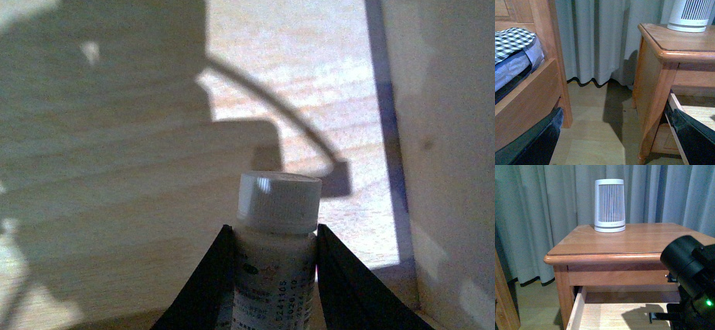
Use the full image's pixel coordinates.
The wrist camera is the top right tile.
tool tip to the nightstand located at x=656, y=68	30.2 cm
